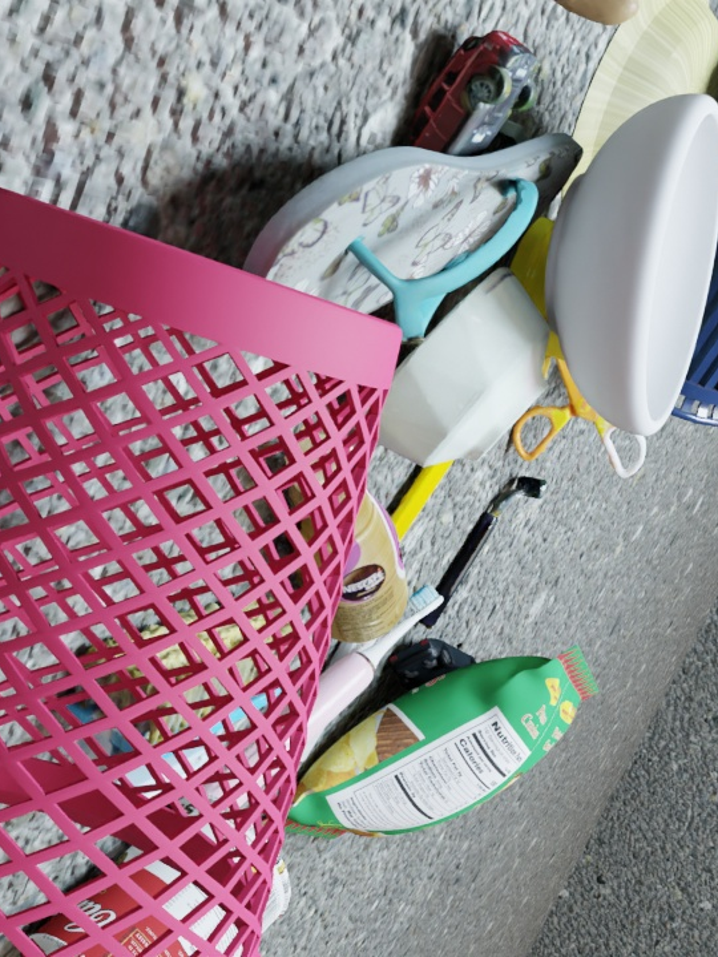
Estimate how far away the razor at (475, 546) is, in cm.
93.4
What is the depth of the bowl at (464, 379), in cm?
64.0
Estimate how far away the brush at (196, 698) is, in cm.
58.9
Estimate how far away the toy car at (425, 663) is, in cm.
95.1
